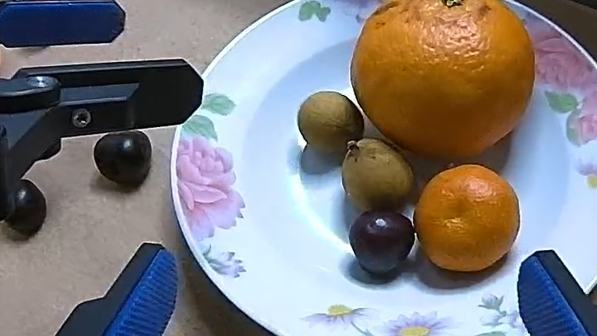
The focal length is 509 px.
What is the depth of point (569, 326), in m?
0.085
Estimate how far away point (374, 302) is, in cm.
16.3
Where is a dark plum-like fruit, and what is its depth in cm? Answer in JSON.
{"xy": [381, 241], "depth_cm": 16.9}
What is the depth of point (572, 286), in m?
0.094
